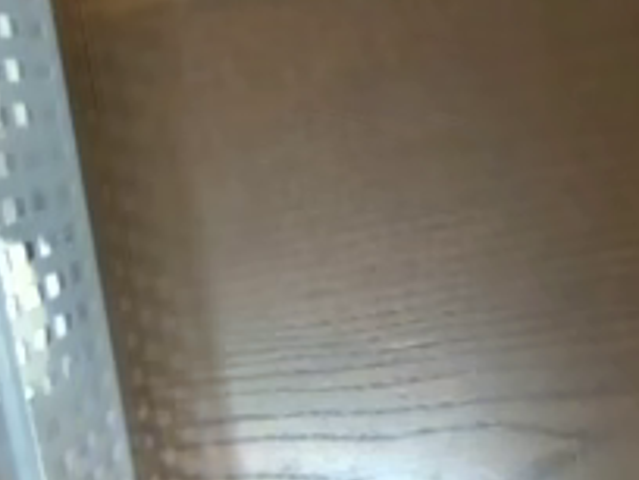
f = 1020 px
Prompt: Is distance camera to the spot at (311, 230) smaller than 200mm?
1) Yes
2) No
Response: 2) No

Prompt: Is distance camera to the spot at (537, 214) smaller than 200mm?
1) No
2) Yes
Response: 1) No

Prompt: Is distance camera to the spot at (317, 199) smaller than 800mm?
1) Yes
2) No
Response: 1) Yes

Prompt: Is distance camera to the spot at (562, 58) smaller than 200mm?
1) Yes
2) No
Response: 2) No

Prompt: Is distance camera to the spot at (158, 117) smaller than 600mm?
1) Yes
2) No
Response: 1) Yes

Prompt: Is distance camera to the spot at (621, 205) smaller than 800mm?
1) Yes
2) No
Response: 1) Yes

